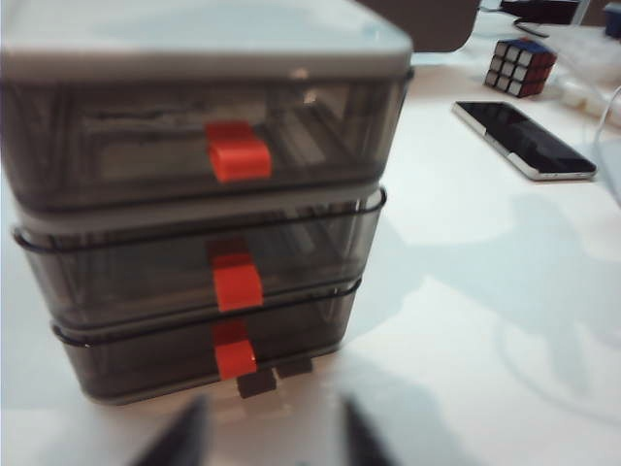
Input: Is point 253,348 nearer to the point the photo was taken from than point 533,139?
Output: yes
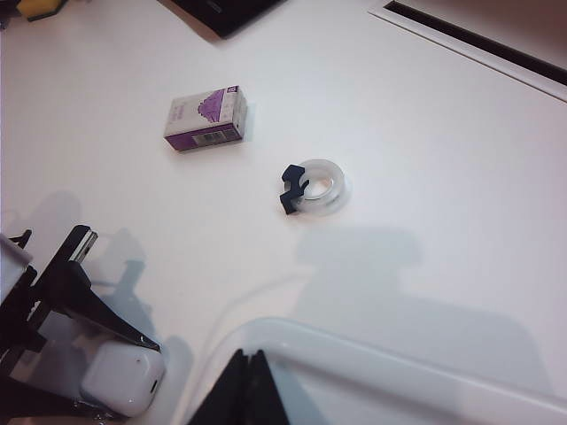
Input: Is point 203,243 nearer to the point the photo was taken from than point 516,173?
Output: no
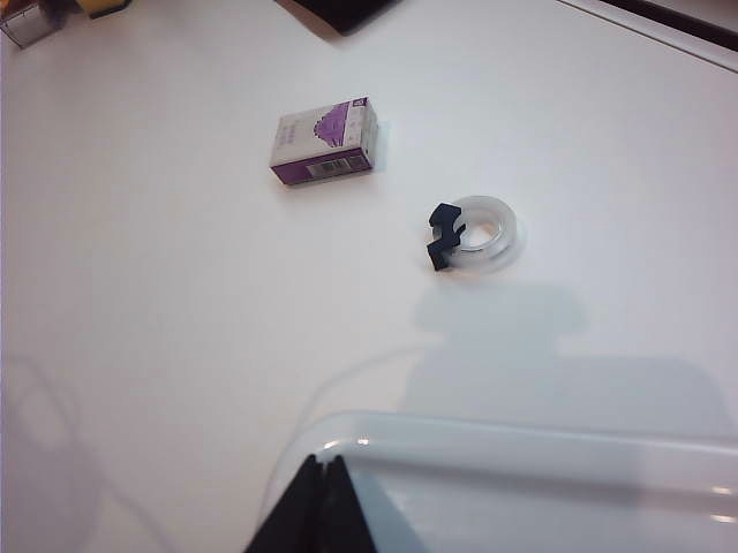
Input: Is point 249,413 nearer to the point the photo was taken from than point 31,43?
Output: yes
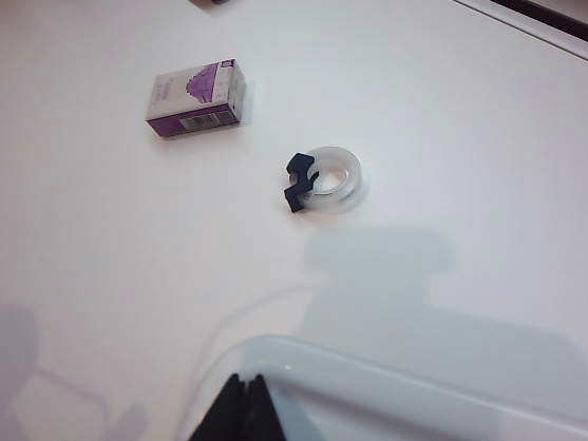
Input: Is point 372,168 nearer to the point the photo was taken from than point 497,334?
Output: no
